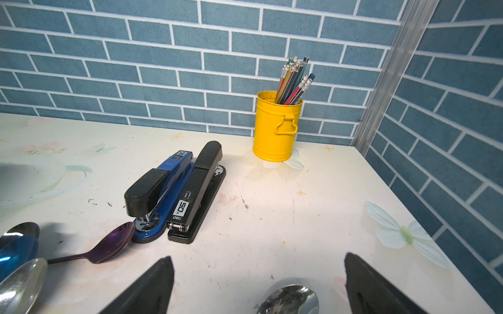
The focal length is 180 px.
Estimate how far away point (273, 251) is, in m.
0.223
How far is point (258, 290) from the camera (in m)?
0.187
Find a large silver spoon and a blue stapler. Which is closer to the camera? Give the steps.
Large silver spoon: pixel (294, 299), depth ~ 18.0 cm
Blue stapler: pixel (170, 197), depth ~ 26.3 cm
Depths: 18.0 < 26.3
Closer: large silver spoon
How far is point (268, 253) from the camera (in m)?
0.220
